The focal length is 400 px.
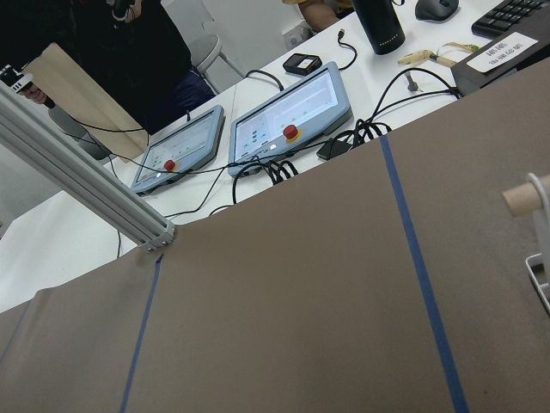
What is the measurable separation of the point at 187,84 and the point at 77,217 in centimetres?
64.4

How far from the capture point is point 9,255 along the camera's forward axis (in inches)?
56.46

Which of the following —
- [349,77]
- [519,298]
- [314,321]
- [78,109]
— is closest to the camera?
[519,298]

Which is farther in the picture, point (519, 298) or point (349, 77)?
point (349, 77)

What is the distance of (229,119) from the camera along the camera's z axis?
1107 mm

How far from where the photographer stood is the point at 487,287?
34.5 centimetres

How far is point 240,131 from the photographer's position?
0.96 meters

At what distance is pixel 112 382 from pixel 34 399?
181 mm

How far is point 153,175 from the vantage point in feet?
3.56

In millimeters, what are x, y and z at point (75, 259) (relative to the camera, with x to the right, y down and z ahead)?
(-561, 151, 1110)

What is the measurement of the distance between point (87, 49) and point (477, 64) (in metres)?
1.21

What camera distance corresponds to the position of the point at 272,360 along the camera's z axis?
1.381 feet

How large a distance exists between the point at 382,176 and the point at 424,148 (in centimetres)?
6.0

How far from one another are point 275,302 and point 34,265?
3.558 ft

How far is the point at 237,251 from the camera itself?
0.56 meters

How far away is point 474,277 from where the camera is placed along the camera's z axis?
0.36 metres

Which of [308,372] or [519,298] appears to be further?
[308,372]

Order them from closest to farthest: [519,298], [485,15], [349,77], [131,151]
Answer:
[519,298]
[485,15]
[349,77]
[131,151]

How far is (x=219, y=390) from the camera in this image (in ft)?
1.43

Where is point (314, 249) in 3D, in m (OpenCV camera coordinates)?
(0.047, 0.054, 0.486)

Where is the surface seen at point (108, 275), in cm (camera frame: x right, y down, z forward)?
(-30.6, 12.9, 72.6)

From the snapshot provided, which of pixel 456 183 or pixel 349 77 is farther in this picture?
pixel 349 77

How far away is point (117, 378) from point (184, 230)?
24.1 cm
